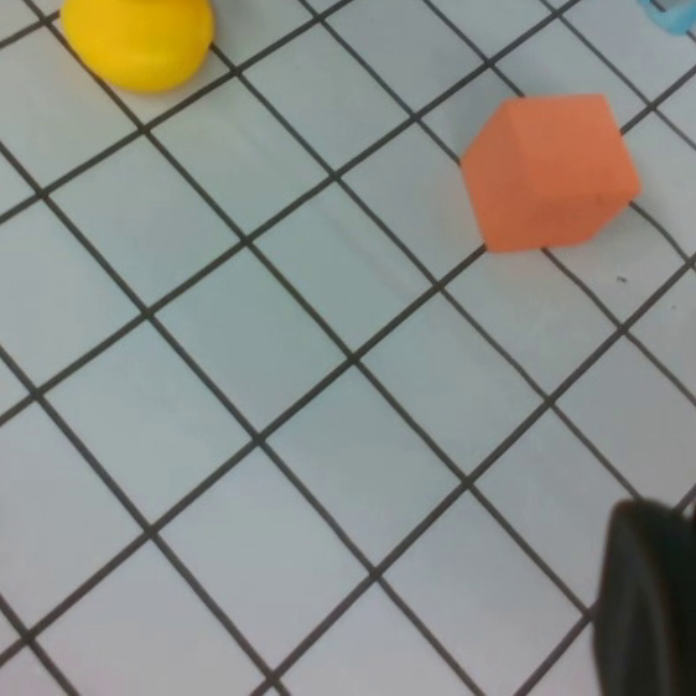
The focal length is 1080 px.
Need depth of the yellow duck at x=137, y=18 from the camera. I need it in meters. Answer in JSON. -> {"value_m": 0.339}
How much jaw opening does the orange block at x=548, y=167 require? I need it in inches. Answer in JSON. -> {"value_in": 1.9}
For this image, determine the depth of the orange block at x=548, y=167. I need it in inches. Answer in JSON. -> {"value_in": 13.0}
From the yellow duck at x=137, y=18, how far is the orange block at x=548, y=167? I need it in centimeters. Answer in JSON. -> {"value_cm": 13.4}
